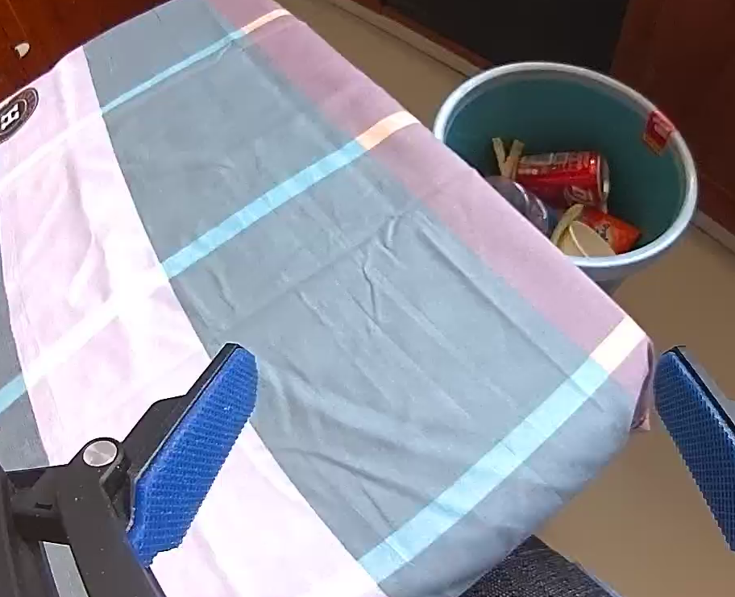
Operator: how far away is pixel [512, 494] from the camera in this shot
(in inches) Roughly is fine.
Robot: 9 in
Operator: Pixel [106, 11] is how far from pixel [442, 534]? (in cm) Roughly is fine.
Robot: 139 cm
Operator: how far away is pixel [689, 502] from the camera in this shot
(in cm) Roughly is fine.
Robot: 59 cm
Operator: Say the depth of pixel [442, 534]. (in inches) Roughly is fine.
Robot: 8 in
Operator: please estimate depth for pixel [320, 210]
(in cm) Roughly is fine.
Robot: 30 cm
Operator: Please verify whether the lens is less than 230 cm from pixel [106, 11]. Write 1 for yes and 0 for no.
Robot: 1
